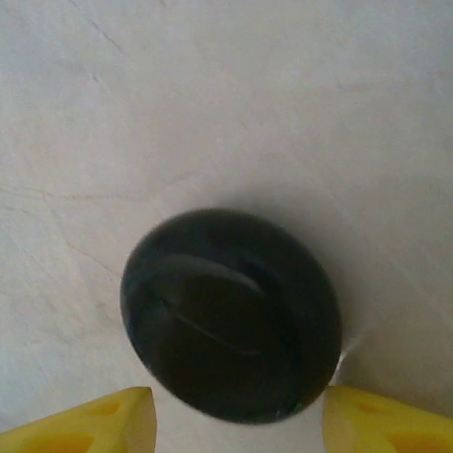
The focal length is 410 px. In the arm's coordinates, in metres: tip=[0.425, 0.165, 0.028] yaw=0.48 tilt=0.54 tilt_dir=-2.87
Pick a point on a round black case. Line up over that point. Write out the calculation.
Round black case: pixel (232, 315)
Spot straight below the gripper: (237, 408)
Offset right in the picture ≈ 0.003 m
Offset up in the picture ≈ 0.028 m
Picture right, in the arm's axes = (cos(yaw), sin(yaw)) = (cos(0.48), sin(0.48)) = (0.887, 0.462)
Picture up, in the arm's axes = (-sin(yaw), cos(yaw)) = (-0.462, 0.887)
Move = offset right * picture right + offset up * picture up = 0.003 * (0.887, 0.462) + 0.028 * (-0.462, 0.887) = (-0.010, 0.026) m
Target = tip + move = (0.425, 0.165) + (-0.010, 0.026) = (0.415, 0.191) m
Distance to move = sqrt((-0.010)^2 + 0.026^2) = 0.028 m
Already lined up (within 0.02 m)? 0.028 >= 0.02, so no
